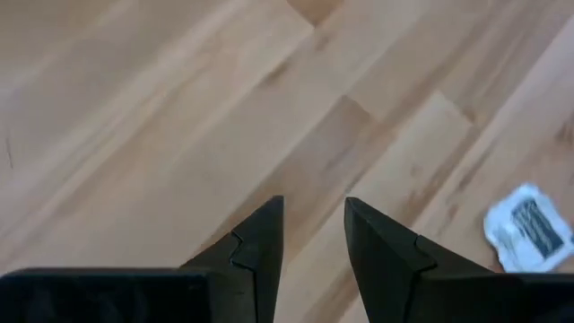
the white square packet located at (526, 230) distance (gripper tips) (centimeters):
17
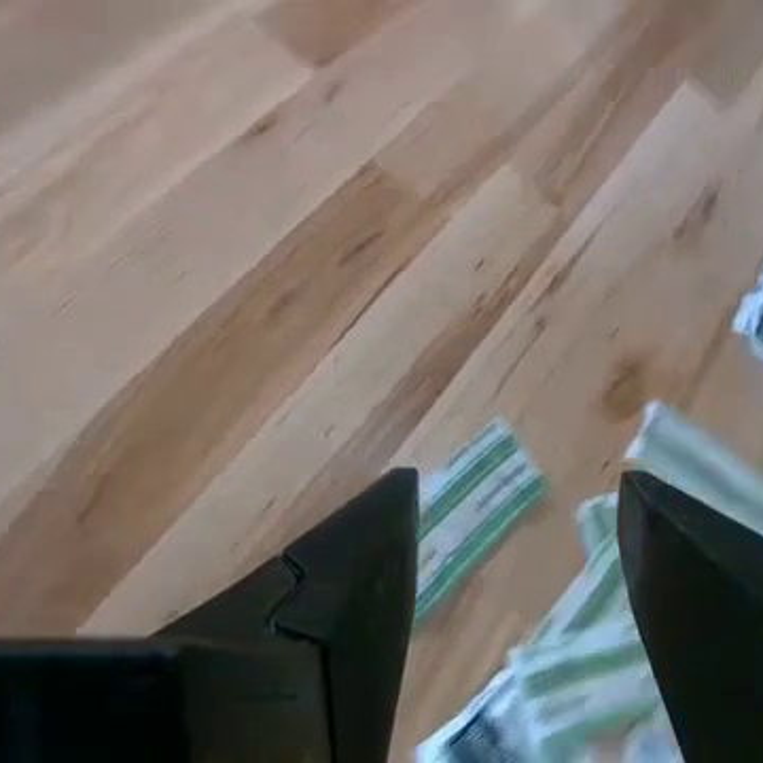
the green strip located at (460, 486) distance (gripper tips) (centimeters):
15
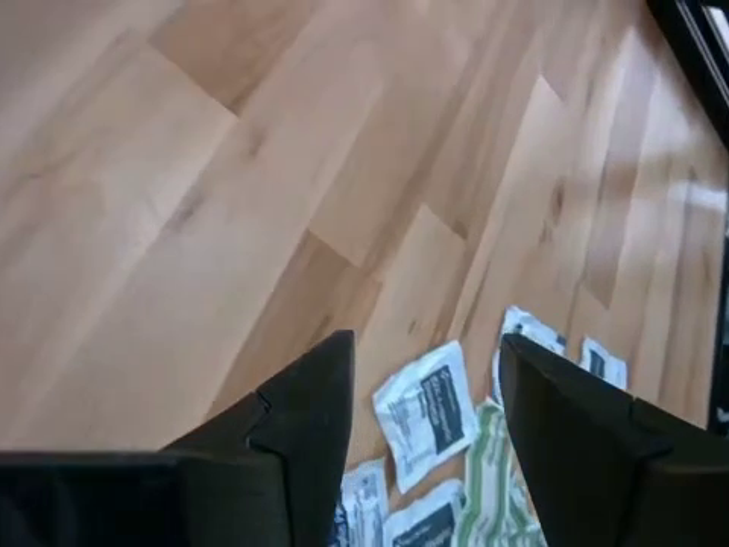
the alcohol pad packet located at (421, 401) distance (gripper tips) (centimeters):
12
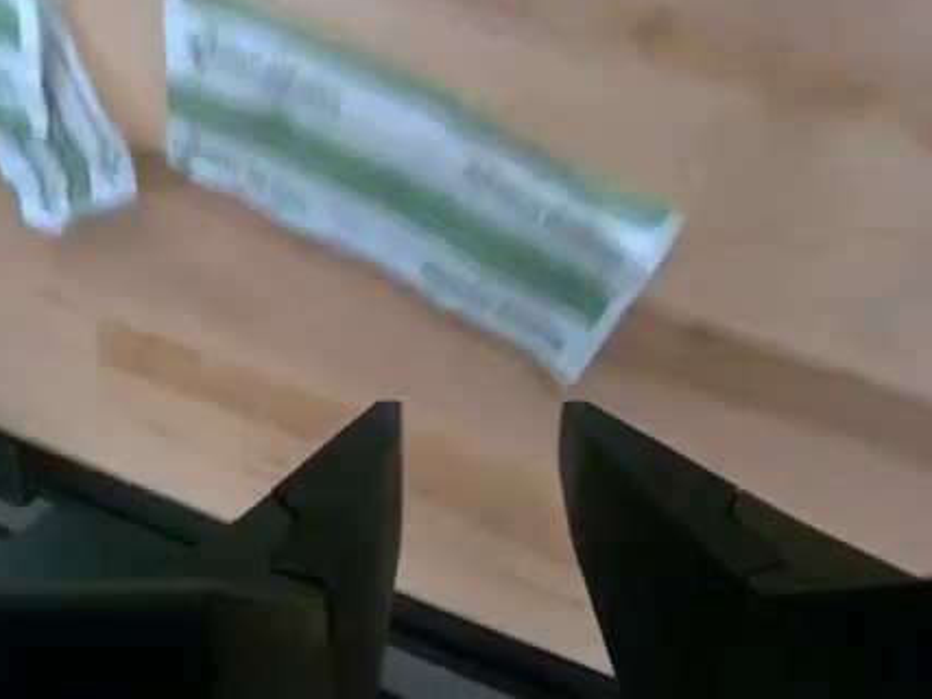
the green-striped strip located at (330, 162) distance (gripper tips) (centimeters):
5
